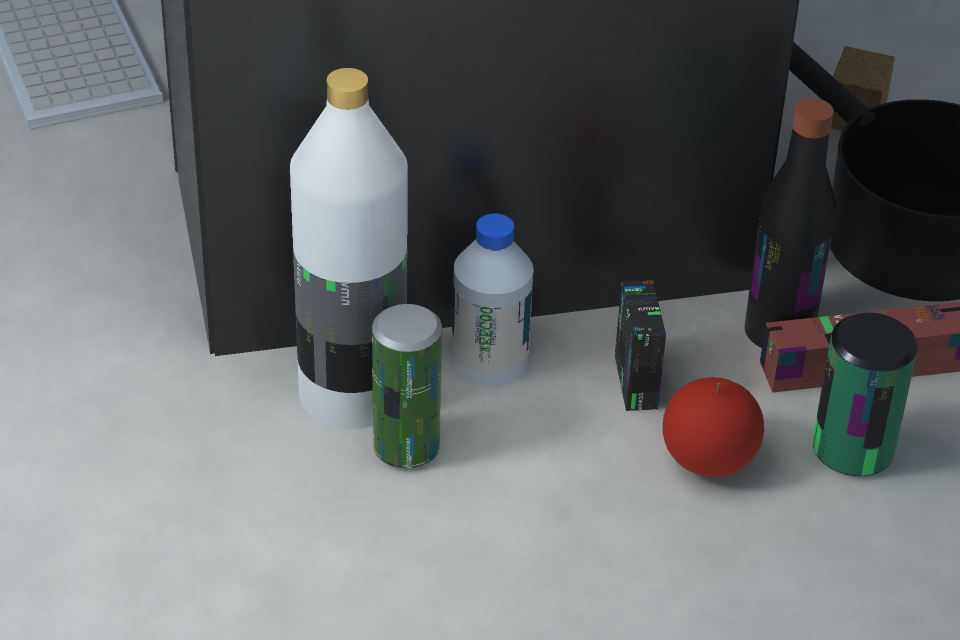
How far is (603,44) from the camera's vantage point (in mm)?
1672

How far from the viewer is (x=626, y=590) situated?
63.67 inches

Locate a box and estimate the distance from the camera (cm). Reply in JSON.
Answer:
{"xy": [640, 345], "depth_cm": 171.4}

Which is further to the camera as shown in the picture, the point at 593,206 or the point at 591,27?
the point at 593,206

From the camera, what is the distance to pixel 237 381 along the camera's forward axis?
1.78m

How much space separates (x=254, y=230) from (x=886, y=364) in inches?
19.91

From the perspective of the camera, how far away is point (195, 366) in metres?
1.79

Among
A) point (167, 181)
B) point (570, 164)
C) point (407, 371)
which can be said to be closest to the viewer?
point (407, 371)

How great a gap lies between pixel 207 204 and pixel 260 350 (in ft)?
0.54

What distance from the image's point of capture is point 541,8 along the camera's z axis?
1.64m

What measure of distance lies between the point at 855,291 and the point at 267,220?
526 mm

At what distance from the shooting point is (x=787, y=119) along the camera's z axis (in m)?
2.07

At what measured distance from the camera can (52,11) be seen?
2145mm

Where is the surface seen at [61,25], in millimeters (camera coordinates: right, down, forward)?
(-413, -291, 2132)

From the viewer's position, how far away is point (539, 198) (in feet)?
5.78

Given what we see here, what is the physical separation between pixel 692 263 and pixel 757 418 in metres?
0.21

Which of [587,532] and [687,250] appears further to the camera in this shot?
[687,250]

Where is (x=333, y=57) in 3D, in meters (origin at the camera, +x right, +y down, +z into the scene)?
(-0.110, -0.198, 1.626)
